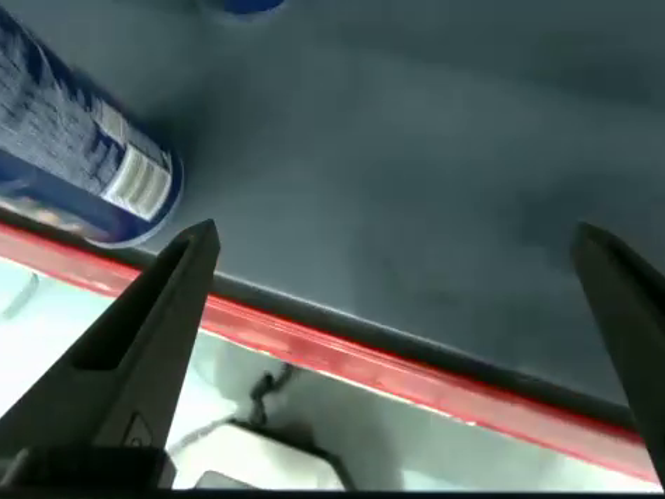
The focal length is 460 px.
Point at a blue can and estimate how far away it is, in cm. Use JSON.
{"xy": [27, 139], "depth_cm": 14.9}
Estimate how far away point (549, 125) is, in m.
0.222
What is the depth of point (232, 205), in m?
0.231
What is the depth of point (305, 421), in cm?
106.0
